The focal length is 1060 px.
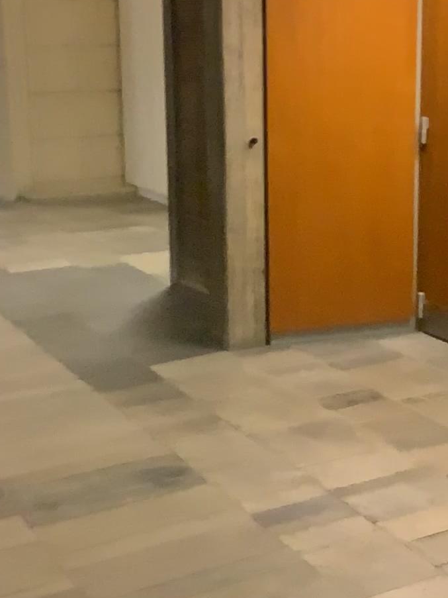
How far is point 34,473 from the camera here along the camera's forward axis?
3.70 m

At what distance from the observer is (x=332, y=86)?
16.1ft

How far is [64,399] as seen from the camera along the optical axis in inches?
173

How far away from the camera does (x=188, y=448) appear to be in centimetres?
389

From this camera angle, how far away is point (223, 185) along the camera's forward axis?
4936 millimetres

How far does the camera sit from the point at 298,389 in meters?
4.47

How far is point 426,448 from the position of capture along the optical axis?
3.85 metres

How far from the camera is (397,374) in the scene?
464 centimetres

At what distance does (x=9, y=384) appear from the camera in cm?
456
